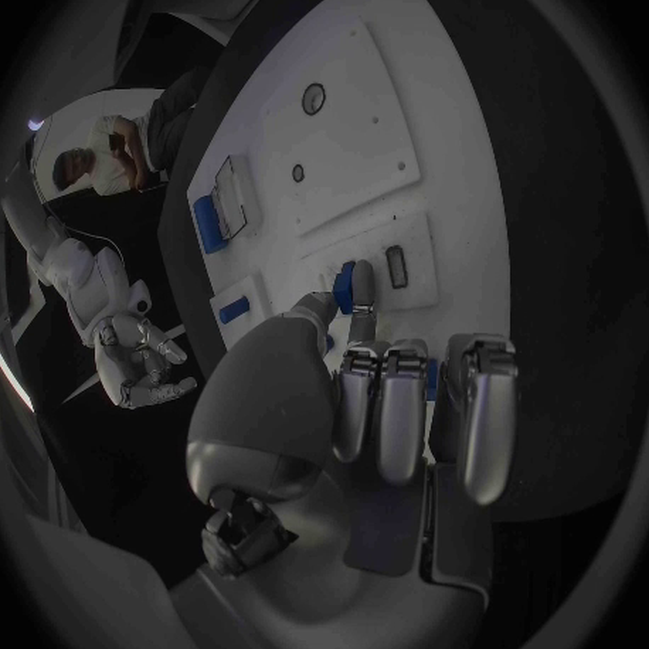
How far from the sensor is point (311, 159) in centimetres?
12.9

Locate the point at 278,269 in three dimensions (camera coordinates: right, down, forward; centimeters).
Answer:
(-4.9, -4.6, 19.8)

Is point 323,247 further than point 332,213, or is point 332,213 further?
point 323,247

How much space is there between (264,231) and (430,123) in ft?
0.559

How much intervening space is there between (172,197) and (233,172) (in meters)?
0.309

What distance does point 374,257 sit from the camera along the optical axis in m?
0.131

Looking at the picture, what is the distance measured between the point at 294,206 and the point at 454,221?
0.125 metres

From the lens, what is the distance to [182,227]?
320mm

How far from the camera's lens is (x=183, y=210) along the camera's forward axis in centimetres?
29.6

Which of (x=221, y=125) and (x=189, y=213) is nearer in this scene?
(x=221, y=125)

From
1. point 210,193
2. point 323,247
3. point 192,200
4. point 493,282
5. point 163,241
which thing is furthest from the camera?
point 163,241

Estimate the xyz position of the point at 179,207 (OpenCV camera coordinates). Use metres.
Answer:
(-0.303, -0.195, 0.306)

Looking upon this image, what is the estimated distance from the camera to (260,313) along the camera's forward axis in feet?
0.722

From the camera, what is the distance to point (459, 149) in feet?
0.269

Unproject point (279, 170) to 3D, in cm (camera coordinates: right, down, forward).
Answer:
(-4.0, -10.9, 14.7)

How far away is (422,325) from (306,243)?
114 mm

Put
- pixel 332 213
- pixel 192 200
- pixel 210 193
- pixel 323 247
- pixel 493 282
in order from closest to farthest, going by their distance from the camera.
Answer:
pixel 493 282 → pixel 332 213 → pixel 323 247 → pixel 210 193 → pixel 192 200

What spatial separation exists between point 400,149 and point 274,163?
11.4cm

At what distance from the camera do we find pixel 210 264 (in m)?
0.278

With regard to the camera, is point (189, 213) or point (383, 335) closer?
point (383, 335)

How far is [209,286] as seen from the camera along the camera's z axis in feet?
1.035

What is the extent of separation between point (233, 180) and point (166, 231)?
15.74 inches

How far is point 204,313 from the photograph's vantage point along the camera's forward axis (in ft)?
1.207
